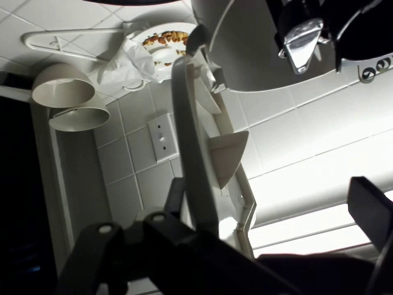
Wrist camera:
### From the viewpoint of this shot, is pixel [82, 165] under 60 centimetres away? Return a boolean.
False

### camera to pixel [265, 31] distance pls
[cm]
Estimated at 29.3 centimetres.

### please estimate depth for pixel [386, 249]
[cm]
Maybe 8.7 centimetres.

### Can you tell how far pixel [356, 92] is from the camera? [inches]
It's about 23.2 inches away.

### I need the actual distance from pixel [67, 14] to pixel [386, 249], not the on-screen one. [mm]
Roughly 585 millimetres in a straight line.

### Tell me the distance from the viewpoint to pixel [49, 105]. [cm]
I'd say 68.5 centimetres.

